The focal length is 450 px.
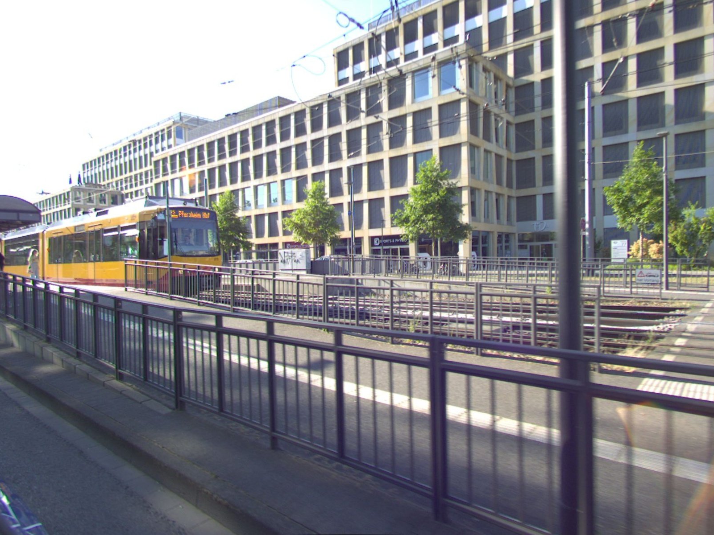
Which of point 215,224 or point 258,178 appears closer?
point 215,224

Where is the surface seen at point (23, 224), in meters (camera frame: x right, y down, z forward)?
(-10.97, -1.38, 14.46)

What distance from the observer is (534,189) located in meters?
45.3

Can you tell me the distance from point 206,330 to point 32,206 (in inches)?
368

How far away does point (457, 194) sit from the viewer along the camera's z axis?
33159mm

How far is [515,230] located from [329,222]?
20551mm

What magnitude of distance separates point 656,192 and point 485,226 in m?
17.4

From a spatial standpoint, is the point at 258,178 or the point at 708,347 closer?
the point at 708,347

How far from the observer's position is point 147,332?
25.5 ft

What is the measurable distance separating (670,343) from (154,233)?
47.0 ft

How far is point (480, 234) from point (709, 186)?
19891 mm

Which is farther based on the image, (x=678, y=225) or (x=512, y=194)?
(x=512, y=194)

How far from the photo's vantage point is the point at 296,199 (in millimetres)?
52586

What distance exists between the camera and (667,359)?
18.2 ft

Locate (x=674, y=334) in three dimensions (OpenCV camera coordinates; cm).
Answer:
(523, 107, 742)

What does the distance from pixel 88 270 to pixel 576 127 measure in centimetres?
2074

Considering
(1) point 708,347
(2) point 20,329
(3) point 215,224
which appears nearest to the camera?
(1) point 708,347

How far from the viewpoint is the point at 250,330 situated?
7.91m

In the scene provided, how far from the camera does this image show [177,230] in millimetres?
16249

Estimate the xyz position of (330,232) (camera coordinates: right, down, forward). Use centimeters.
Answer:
(-241, -315, 4040)

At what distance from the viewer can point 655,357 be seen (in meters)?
5.38

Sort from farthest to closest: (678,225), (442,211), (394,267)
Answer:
1. (442,211)
2. (678,225)
3. (394,267)

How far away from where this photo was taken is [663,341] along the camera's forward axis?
7.10 metres
